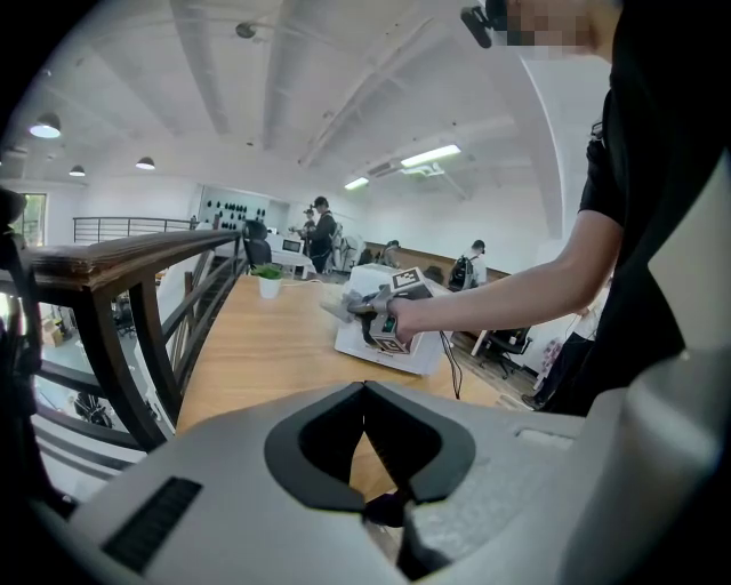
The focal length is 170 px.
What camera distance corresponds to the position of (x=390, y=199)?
504.7 centimetres

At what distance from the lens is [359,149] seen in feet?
11.574

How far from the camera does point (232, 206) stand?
15.117ft

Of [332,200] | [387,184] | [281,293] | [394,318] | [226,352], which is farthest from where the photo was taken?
[332,200]

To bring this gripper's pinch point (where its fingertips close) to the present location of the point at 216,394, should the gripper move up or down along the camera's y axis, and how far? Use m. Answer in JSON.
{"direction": "down", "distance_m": 0.144}

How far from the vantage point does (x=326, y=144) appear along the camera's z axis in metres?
3.580

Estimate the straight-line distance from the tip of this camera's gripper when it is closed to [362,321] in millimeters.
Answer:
280

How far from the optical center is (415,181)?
3.906 meters

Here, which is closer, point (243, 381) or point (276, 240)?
point (243, 381)

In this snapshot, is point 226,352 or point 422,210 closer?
point 226,352

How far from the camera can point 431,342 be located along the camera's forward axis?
17.40 inches

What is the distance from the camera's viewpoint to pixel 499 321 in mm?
204

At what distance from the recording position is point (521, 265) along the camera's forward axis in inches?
92.31

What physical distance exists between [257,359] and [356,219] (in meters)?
6.148

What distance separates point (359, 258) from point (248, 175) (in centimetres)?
450.2

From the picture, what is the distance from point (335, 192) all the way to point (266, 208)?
2.455m

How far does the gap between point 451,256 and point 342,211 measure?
4035 mm

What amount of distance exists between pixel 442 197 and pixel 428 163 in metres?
1.296

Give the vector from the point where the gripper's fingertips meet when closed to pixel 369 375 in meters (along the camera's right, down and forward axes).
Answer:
(0.007, 0.167, 0.327)

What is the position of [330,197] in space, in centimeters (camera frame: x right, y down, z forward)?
(-114.7, -332.1, 545.2)

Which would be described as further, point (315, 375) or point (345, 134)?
point (345, 134)

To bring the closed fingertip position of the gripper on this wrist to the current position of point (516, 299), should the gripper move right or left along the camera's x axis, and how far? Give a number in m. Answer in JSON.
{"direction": "right", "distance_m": 0.193}

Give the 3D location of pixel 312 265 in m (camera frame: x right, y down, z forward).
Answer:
(-0.789, -0.424, 2.565)

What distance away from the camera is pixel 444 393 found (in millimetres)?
418

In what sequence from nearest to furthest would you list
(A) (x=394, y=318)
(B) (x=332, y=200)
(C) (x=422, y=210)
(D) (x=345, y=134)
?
(A) (x=394, y=318) < (D) (x=345, y=134) < (C) (x=422, y=210) < (B) (x=332, y=200)

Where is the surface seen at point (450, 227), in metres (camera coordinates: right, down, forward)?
(1.933, -1.463, 3.492)

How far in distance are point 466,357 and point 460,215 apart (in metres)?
2.910
